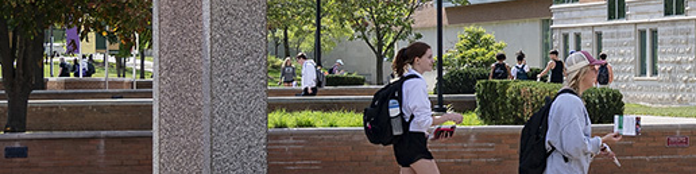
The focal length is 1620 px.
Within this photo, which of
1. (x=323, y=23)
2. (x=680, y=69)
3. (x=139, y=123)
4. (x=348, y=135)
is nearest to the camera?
(x=348, y=135)

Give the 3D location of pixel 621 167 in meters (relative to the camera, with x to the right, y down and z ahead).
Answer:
(3.03, 0.90, 17.96)

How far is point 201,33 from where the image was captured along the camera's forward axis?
11.6 metres

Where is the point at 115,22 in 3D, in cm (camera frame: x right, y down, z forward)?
(-285, -79, 1995)

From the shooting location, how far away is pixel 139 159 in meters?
17.4

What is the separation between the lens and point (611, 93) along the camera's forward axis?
19.6 meters

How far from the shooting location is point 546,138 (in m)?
8.90

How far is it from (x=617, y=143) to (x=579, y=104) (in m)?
9.12

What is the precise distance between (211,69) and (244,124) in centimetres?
42

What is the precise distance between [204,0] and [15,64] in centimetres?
1289

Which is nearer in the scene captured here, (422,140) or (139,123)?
(422,140)

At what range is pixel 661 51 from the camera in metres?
46.9

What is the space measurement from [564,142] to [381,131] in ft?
5.84

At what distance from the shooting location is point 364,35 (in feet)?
175

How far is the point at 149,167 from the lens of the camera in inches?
687

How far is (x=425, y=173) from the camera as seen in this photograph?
10.4 m

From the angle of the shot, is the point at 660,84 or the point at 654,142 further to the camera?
the point at 660,84

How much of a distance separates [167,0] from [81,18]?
27.2 feet

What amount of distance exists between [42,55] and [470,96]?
904 centimetres

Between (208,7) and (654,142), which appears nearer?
(208,7)

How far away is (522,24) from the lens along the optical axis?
67039 mm

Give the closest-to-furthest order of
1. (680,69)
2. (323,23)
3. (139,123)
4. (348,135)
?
1. (348,135)
2. (139,123)
3. (680,69)
4. (323,23)

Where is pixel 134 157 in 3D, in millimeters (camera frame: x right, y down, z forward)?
(-2285, 749, 17431)
